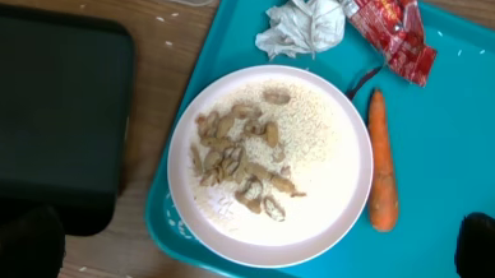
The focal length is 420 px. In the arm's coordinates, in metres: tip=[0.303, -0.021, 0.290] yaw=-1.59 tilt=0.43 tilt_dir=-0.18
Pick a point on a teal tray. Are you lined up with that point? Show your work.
Teal tray: at (385, 270)
Where the gripper would land: (237, 108)
Gap right in the image: about 0.148 m
Gap up in the image: about -0.161 m
Image right, in the arm's axes = (cos(yaw), sin(yaw)) = (cos(-1.59), sin(-1.59)) = (-0.019, -1.000)
Image up, in the arm's axes = (-sin(yaw), cos(yaw)) = (1.000, -0.019)
Move = gap right * image right + gap up * image up = 0.148 * (-0.019, -1.000) + (-0.161) * (1.000, -0.019) = (-0.164, -0.145) m
Goal = tip + move = (0.303, -0.021) + (-0.164, -0.145) = (0.139, -0.166) m
Distance to move = sqrt((-0.164)^2 + (-0.145)^2) = 0.219 m
Lined up (within 0.02 m)? 0.219 >= 0.02, so no
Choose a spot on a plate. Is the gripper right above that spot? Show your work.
Plate: at (262, 255)
Where the gripper would land: (237, 108)
Gap right in the image: about 0.025 m
Gap up in the image: about -0.139 m
Image right, in the arm's axes = (cos(yaw), sin(yaw)) = (cos(-1.59), sin(-1.59)) = (-0.019, -1.000)
Image up, in the arm's axes = (-sin(yaw), cos(yaw)) = (1.000, -0.019)
Move = gap right * image right + gap up * image up = 0.025 * (-0.019, -1.000) + (-0.139) * (1.000, -0.019) = (-0.139, -0.022) m
Goal = tip + move = (0.303, -0.021) + (-0.139, -0.022) = (0.164, -0.043) m
Distance to move = sqrt((-0.139)^2 + (-0.022)^2) = 0.141 m
Lined up (within 0.02 m)? 0.141 >= 0.02, so no
